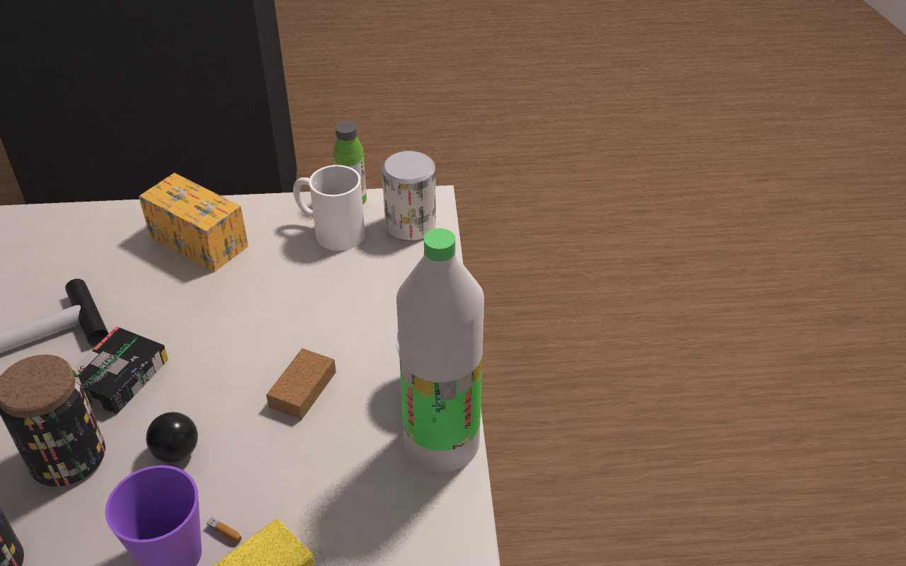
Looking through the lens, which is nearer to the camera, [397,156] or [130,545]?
[130,545]

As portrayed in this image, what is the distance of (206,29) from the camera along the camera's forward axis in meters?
2.269

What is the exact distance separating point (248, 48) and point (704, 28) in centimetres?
205.7

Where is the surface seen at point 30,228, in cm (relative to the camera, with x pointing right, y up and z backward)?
(-61.4, 7.9, -140.2)

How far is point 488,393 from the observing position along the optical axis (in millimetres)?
2376

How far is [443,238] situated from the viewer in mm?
911

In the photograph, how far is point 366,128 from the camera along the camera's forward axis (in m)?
3.212

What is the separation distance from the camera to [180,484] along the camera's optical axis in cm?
98.7

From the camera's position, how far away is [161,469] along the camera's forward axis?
980 mm

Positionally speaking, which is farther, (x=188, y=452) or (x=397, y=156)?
(x=397, y=156)

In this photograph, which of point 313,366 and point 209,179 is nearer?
point 313,366

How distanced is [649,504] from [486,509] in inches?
46.60

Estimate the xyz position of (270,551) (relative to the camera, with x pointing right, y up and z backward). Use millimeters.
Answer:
(-186, -274, -985)

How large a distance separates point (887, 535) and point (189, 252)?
1.615 meters

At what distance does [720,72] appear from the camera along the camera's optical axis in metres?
3.472

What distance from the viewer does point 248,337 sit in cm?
124.5

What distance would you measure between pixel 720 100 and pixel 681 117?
7.18 inches
